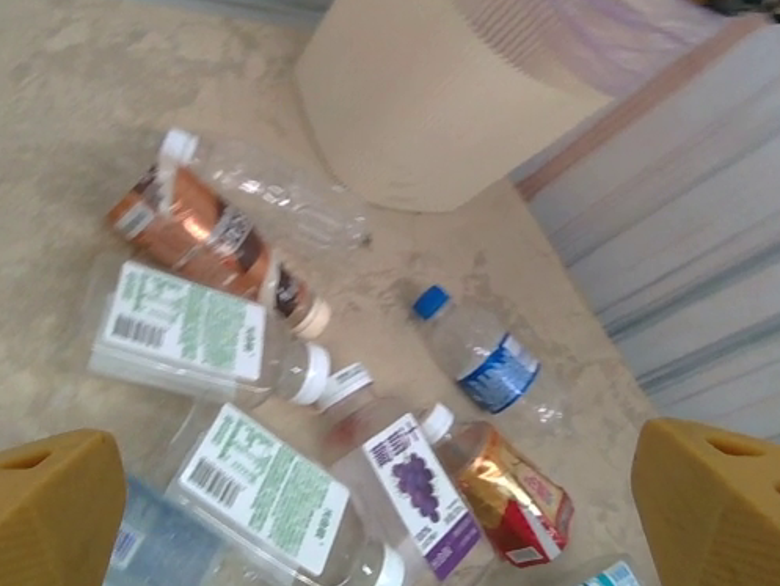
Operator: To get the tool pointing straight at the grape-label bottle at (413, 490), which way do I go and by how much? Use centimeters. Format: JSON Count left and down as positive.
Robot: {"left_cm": -2.7, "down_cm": 25.1}
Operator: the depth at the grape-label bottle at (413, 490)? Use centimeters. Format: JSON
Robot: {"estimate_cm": 39.1}
